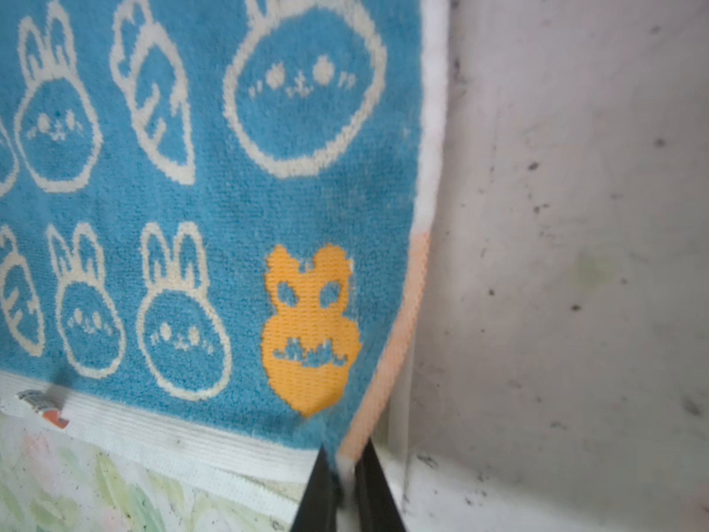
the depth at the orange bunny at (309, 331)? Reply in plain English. Around 99 mm.
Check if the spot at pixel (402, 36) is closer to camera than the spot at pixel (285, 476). Yes.
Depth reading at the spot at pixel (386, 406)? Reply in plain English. That's 99 mm.
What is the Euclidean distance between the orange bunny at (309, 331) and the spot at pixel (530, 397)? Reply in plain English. Around 69 mm.
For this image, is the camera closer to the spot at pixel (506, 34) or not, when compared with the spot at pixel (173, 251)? Yes.
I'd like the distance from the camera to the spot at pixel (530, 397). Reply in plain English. About 85 mm from the camera.
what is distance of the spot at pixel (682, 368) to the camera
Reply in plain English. I'd estimate 73 mm.
